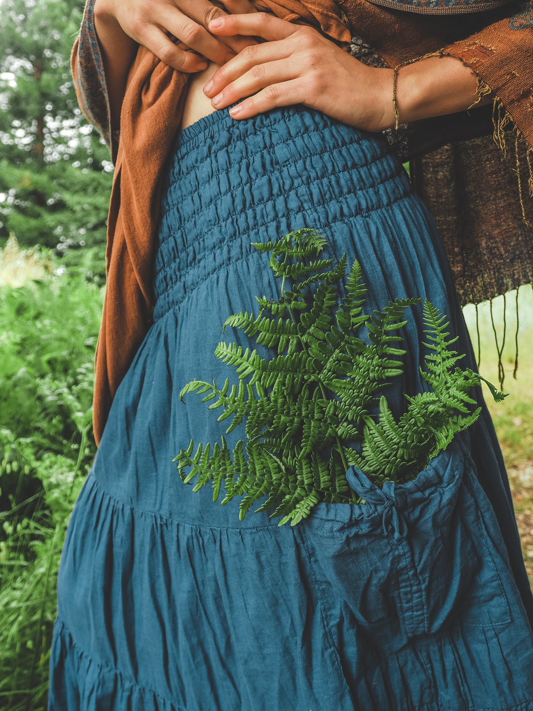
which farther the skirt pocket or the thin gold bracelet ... the thin gold bracelet
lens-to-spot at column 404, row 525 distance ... 45.3 cm
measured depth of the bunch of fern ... 49.3 cm
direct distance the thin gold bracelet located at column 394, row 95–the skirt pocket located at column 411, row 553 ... 43.8 cm
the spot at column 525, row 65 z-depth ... 55.1 cm
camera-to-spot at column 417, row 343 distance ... 52.5 cm
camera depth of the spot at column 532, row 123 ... 56.6 cm
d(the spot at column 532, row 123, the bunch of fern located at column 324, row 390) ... 35.2 cm
